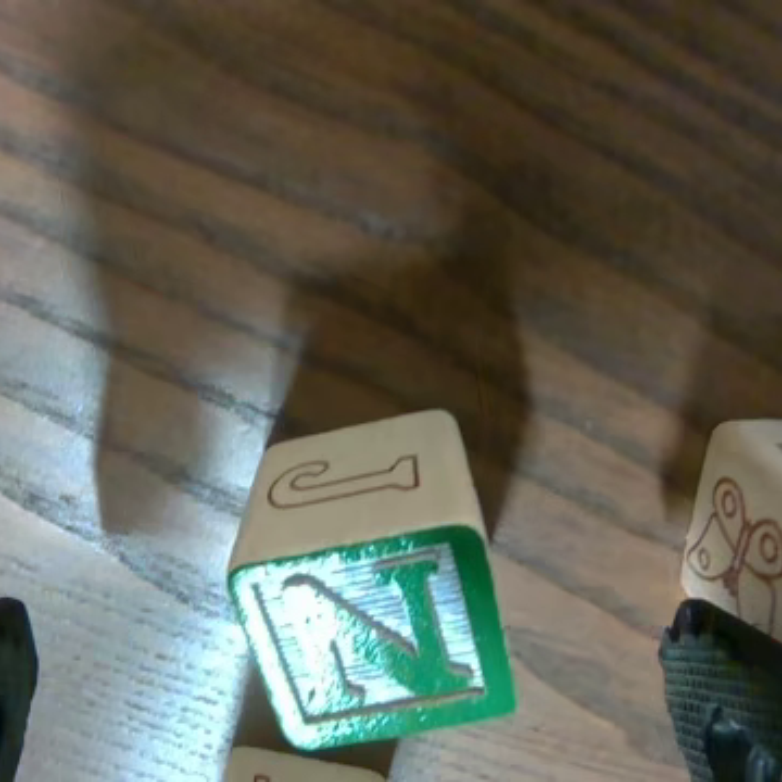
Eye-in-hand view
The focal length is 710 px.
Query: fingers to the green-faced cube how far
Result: approx 2.0 centimeters
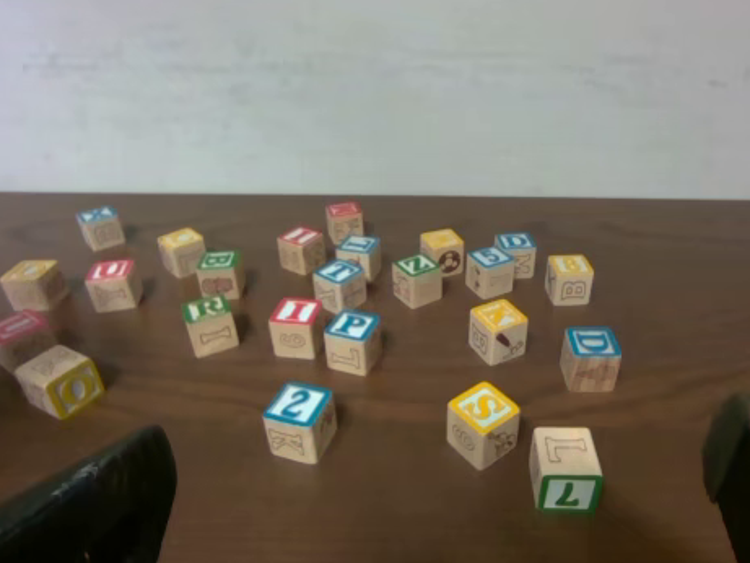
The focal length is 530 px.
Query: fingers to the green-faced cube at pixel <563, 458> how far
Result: approx 18.4 centimeters
